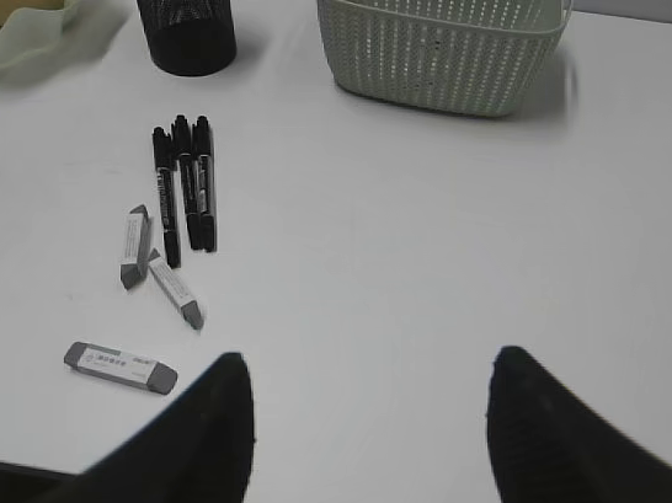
Ignoring left-right and up-down, how far ahead of the fingers along the tool axis is the basket @ (x=456, y=55)?
(A) 155 millimeters (B) 391 millimeters (C) 246 millimeters (D) 622 millimeters
-> B
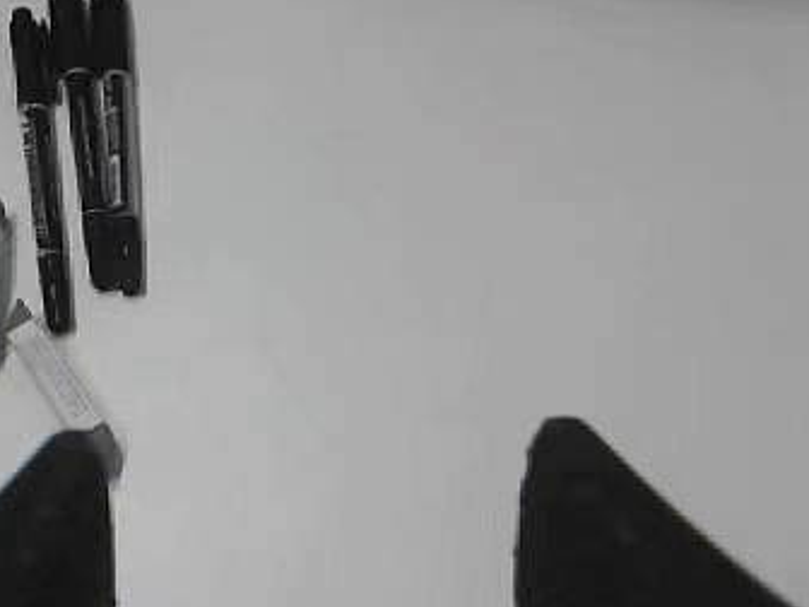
Ignoring left-right and up-down, how far ahead of the fingers along the tool axis is the pen @ (x=27, y=46)?
(A) 326 millimeters (B) 514 millimeters (C) 810 millimeters (D) 207 millimeters
-> A
